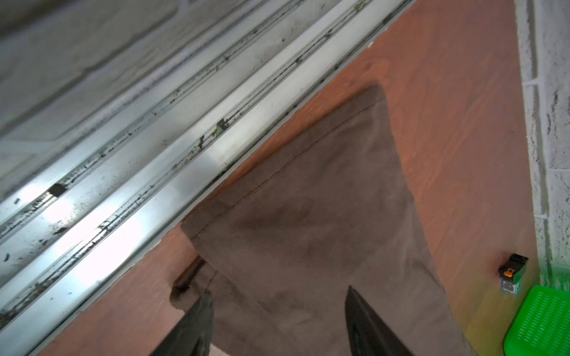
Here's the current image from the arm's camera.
planar TCP move to the metal side channel at pixel (x=161, y=153) = left by 0.087 m and up by 0.040 m
depth of the metal side channel at pixel (x=161, y=153) = 0.149 m
